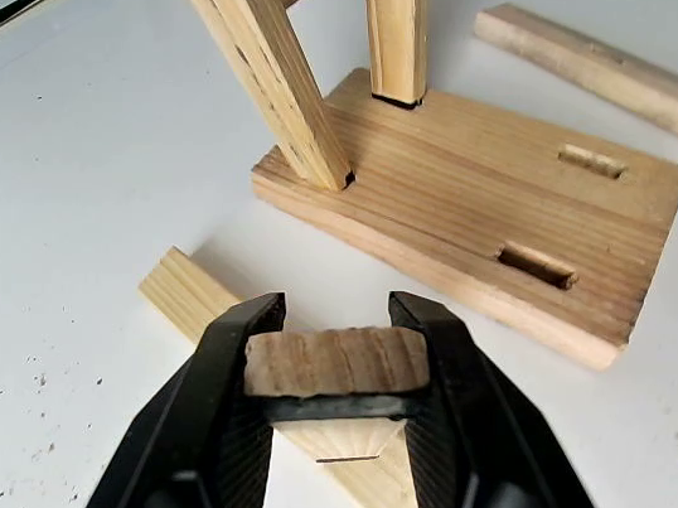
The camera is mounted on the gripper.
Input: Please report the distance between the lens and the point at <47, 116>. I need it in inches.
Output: In camera coordinates, the point at <47, 116> has a depth of 14.3 inches.
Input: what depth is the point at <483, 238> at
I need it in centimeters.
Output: The point at <483, 238> appears at a camera distance of 22.0 centimeters.
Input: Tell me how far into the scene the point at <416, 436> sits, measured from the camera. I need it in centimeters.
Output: The camera is separated from the point at <416, 436> by 7.4 centimeters.
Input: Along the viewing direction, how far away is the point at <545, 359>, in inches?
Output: From the lens, the point at <545, 359> is about 7.8 inches away.
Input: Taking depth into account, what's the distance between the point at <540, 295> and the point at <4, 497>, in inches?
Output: The distance separating the point at <540, 295> and the point at <4, 497> is roughly 11.4 inches.
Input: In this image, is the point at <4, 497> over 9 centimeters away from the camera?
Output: Yes.
